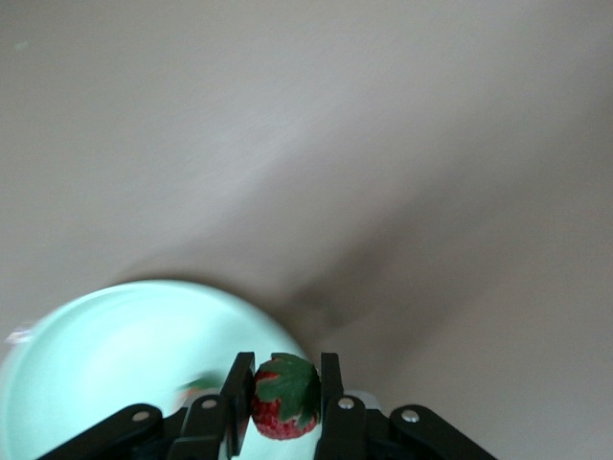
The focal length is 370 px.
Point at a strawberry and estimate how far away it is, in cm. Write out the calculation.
Location: (284, 399)
Edge pixels: (285, 353), (285, 439)
Span in pixels = 439 - 353 = 86 px
Real span ≈ 3.2 cm
Distance from the camera = focal length · real span / span in pixels = 370 · 3.2 / 86 = 13.8 cm
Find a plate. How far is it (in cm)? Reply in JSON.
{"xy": [105, 356], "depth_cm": 24.0}
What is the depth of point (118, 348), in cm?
23.9
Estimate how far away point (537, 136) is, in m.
0.230
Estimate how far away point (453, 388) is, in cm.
25.4
